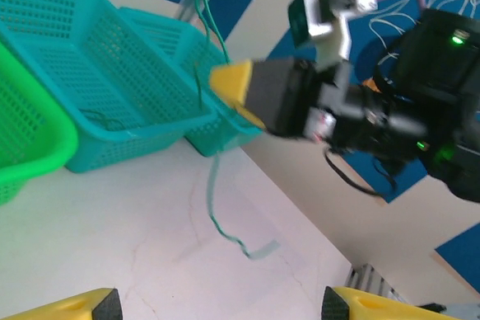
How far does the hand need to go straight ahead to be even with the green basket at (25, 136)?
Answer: 10.1 inches
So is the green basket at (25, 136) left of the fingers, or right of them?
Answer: left
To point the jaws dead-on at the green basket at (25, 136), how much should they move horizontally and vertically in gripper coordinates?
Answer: 8.1 inches left, 1.2 inches down
